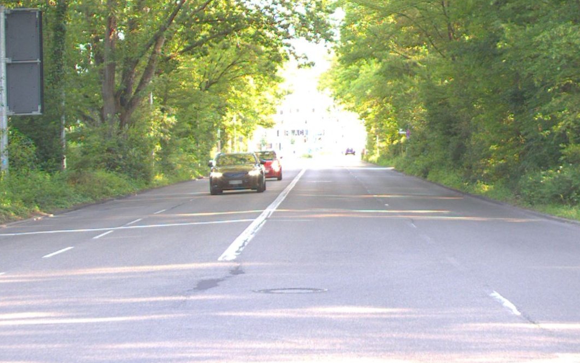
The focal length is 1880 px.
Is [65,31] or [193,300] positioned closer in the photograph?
[193,300]

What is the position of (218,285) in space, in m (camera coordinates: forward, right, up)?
(20.89, -0.79, -1.14)

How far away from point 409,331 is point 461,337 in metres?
0.68

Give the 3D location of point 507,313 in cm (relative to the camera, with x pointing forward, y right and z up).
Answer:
(1695, 196, -119)

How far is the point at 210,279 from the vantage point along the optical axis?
2194 centimetres

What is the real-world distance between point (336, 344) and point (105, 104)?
5600 centimetres

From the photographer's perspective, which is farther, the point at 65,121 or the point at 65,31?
the point at 65,31

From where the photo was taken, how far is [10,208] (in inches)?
1787

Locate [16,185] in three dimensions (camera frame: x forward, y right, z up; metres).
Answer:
(47.58, -6.88, -0.09)

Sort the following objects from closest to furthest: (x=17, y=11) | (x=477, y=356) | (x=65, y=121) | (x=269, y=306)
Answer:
(x=477, y=356) < (x=269, y=306) < (x=17, y=11) < (x=65, y=121)

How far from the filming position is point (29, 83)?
179ft

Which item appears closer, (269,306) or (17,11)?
(269,306)

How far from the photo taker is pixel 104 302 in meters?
19.2

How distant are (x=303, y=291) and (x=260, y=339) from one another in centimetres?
483

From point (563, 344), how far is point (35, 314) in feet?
19.0

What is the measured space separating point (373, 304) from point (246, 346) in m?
3.71

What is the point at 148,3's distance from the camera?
79.1 meters

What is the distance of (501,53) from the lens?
52848 mm

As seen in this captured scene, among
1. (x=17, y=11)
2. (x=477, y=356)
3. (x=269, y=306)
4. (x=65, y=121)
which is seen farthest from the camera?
(x=65, y=121)

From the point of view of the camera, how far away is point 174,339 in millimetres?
15294

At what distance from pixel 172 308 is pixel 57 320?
1.26 m

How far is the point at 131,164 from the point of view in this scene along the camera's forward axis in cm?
7841

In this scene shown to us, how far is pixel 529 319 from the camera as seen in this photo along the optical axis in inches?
649
